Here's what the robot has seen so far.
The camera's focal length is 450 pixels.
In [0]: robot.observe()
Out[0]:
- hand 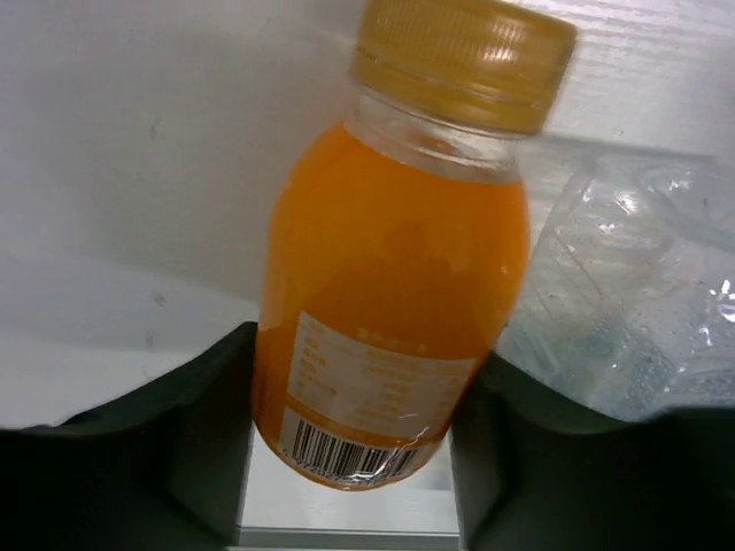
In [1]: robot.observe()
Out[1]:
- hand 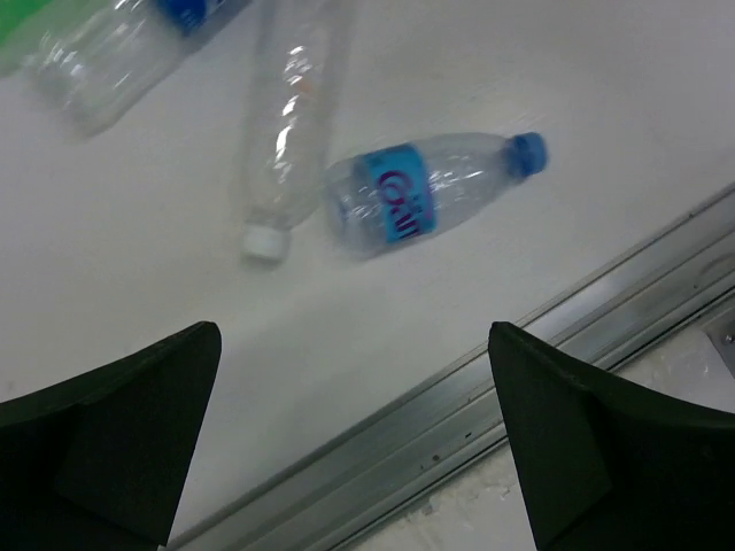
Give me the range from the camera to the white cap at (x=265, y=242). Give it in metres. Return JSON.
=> {"result_m": 0.342}
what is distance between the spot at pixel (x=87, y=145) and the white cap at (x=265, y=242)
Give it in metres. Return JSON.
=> {"result_m": 0.153}
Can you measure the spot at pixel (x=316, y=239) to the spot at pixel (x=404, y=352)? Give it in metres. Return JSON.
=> {"result_m": 0.113}
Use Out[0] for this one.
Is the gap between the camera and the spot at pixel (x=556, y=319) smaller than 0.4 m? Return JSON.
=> {"result": true}
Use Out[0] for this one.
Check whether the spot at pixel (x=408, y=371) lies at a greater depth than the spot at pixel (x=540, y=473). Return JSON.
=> {"result": true}
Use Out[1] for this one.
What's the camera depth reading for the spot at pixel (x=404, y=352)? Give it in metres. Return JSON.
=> {"result_m": 0.354}
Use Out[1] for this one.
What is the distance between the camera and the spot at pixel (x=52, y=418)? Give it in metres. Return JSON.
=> {"result_m": 0.073}
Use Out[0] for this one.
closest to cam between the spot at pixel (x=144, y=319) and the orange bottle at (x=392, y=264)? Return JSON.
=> {"result": "orange bottle at (x=392, y=264)"}
